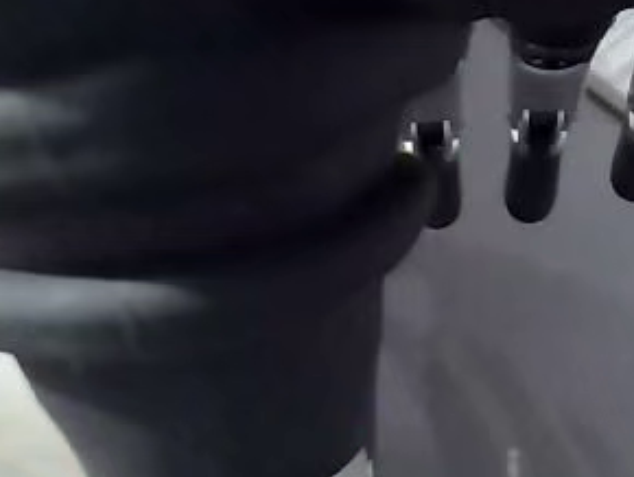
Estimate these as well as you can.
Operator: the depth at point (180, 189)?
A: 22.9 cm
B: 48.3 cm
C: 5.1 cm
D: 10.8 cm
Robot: C
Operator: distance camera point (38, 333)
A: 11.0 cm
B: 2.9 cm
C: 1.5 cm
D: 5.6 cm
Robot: D
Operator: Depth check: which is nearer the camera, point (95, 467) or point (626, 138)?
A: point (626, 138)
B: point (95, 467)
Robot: B
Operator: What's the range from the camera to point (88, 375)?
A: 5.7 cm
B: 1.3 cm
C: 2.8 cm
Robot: A
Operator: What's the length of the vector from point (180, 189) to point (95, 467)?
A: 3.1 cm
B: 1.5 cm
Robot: A
